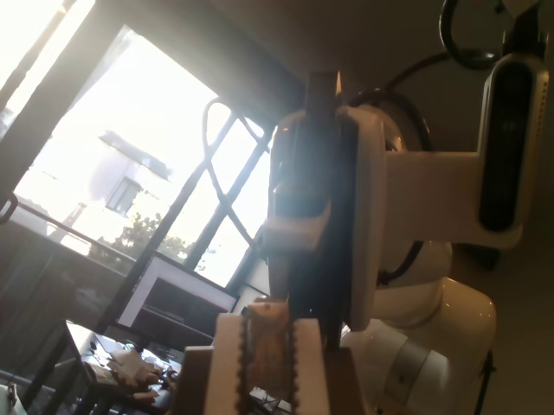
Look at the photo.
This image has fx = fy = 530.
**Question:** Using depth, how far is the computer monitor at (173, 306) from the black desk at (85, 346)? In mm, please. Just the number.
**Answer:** 376

